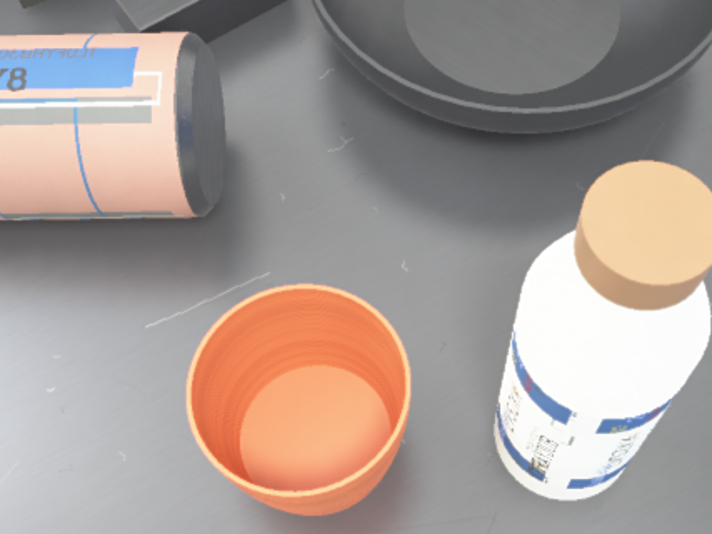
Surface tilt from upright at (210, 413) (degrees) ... 6 degrees
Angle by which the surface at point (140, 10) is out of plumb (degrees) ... 89 degrees
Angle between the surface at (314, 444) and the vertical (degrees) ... 90 degrees
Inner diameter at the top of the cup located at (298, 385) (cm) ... 6.4 centimeters
